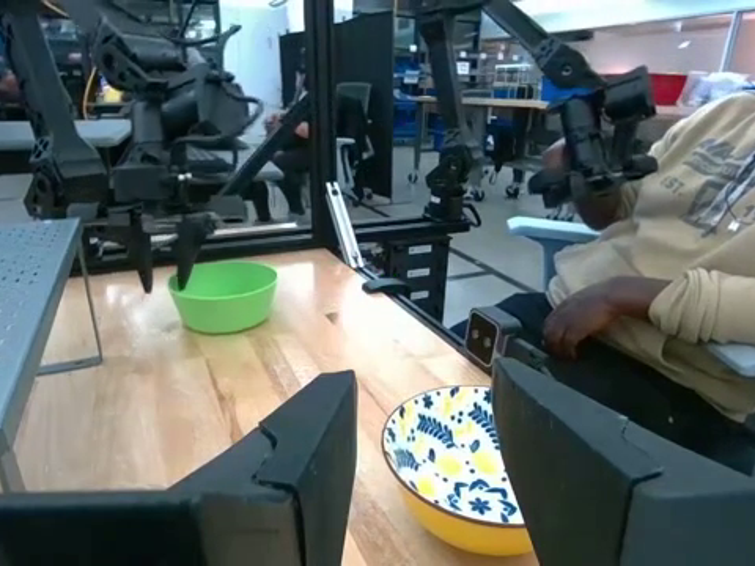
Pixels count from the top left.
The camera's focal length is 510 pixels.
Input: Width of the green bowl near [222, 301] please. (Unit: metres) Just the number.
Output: 0.100
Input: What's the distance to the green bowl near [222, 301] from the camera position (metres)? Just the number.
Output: 0.517
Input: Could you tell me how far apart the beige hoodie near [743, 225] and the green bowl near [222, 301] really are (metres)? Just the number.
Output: 0.568
